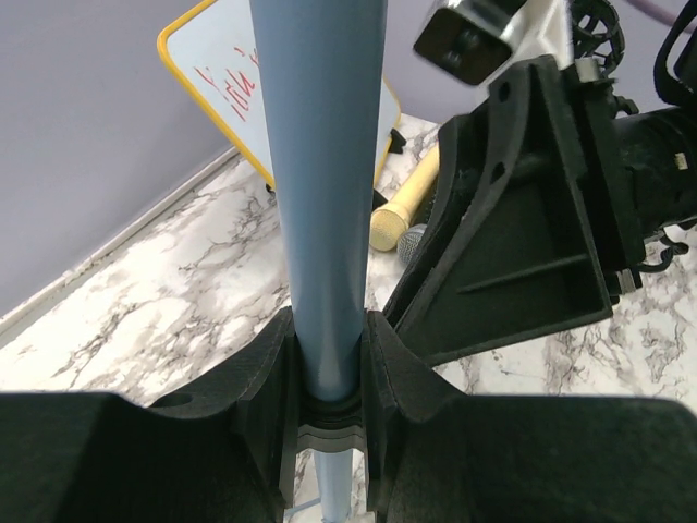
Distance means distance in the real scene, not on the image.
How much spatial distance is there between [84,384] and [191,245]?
19.3cm

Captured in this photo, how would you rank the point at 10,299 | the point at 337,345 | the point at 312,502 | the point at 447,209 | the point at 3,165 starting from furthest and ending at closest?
1. the point at 10,299
2. the point at 3,165
3. the point at 312,502
4. the point at 447,209
5. the point at 337,345

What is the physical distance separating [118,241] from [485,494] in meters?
0.586

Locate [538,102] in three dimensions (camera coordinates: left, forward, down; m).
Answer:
(-0.068, 0.154, -0.060)

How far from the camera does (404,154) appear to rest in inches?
26.06

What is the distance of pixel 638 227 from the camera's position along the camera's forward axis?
0.516 ft

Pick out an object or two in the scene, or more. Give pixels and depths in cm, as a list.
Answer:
- cream handheld microphone (405, 201): 52.9 cm

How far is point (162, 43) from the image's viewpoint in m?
0.351

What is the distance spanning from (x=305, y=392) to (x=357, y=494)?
26.9 centimetres

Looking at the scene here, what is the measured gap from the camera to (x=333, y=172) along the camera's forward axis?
2.72 inches

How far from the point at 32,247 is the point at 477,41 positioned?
48.7 centimetres

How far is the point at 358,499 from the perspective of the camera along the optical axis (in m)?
0.347

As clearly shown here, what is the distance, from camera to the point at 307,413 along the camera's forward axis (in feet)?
0.421

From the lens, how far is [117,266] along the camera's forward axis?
0.502m

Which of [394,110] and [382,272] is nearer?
[382,272]

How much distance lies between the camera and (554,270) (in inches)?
6.16

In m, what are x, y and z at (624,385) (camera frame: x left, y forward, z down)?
(-0.270, 0.419, 0.117)

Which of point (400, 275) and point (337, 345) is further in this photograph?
point (400, 275)
